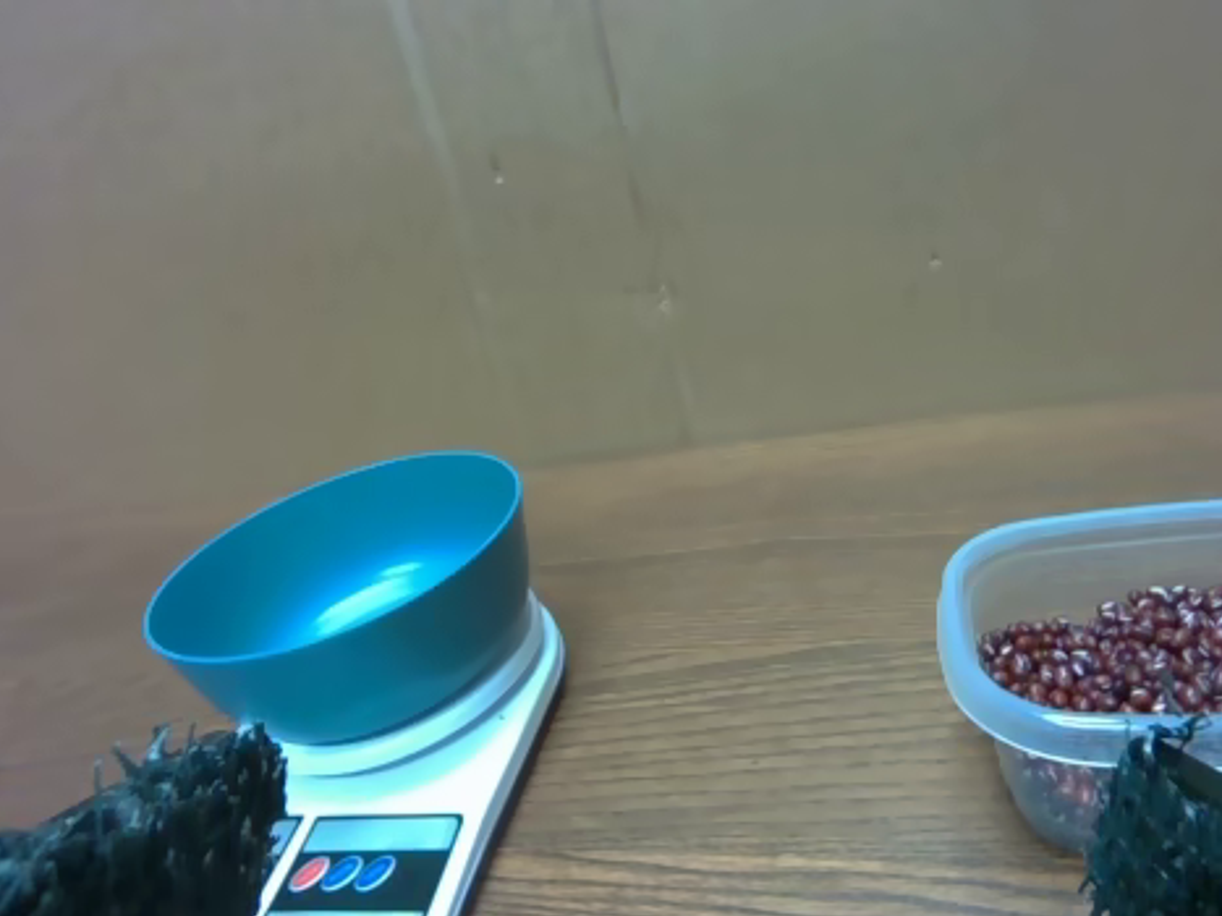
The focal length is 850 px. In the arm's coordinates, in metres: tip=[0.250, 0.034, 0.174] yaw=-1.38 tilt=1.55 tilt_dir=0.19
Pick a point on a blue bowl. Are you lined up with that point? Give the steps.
Blue bowl: pixel (383, 550)
Where the gripper would land, going straight down: below the picture
Gap right in the picture ≈ -0.200 m
Gap up in the picture ≈ 0.320 m
Picture right, in the arm's axes = (cos(yaw), sin(yaw)) = (cos(-1.38), sin(-1.38)) = (0.190, -0.982)
Picture up, in the arm's axes = (-sin(yaw), cos(yaw)) = (0.982, 0.190)
Move = gap right * picture right + gap up * picture up = -0.200 * (0.190, -0.982) + 0.320 * (0.982, 0.190) = (0.276, 0.257) m
Goal = tip + move = (0.250, 0.034) + (0.276, 0.257) = (0.526, 0.291) m
Length of the move = sqrt(0.276^2 + 0.257^2) = 0.377 m
Lined up (within 0.02 m)? 0.377 >= 0.02, so no
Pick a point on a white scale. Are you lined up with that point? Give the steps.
White scale: pixel (401, 796)
Where the gripper would land, going straight down: below the picture
Gap right in the picture ≈ -0.158 m
Gap up in the picture ≈ 0.179 m
Picture right, in the arm's axes = (cos(yaw), sin(yaw)) = (cos(-1.38), sin(-1.38)) = (0.190, -0.982)
Picture up, in the arm's axes = (-sin(yaw), cos(yaw)) = (0.982, 0.190)
Move = gap right * picture right + gap up * picture up = -0.158 * (0.190, -0.982) + 0.179 * (0.982, 0.190) = (0.146, 0.189) m
Goal = tip + move = (0.250, 0.034) + (0.146, 0.189) = (0.396, 0.223) m
Length of the move = sqrt(0.146^2 + 0.189^2) = 0.239 m
Lined up (within 0.02 m)? 0.239 >= 0.02, so no
